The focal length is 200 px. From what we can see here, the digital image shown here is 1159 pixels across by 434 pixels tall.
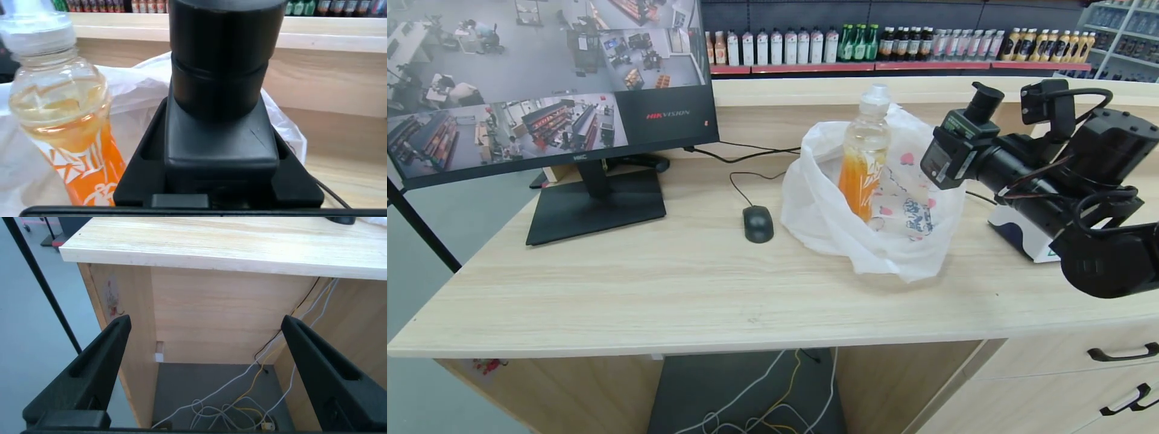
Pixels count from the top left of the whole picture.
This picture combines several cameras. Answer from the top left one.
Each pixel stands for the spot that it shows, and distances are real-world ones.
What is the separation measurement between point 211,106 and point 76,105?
0.108 m

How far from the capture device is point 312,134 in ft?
1.158

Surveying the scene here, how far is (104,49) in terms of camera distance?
1.467 ft

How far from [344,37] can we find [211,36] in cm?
27.6

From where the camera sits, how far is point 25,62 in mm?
122

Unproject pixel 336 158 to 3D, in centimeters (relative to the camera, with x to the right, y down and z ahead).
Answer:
(22.5, 7.6, 30.9)

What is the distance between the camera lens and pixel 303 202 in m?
0.063

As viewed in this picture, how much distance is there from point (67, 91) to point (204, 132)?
0.107 m

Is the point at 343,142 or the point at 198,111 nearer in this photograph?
the point at 198,111

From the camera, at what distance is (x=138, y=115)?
0.352m

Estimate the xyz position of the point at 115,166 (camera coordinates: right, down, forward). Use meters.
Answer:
(-0.074, 0.055, 0.191)

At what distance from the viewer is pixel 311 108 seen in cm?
41.2

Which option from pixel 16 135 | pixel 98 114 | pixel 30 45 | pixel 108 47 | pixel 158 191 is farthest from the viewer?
pixel 108 47

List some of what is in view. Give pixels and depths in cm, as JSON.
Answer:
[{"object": "scanner", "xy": [224, 90], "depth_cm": 6.5}, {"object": "bottle", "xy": [60, 120], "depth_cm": 13.3}, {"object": "bag", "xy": [145, 78], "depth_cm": 22.2}]

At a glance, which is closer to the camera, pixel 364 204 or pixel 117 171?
pixel 117 171

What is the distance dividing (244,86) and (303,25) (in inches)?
11.52

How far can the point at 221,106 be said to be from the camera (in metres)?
0.070

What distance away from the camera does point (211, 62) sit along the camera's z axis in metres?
0.059
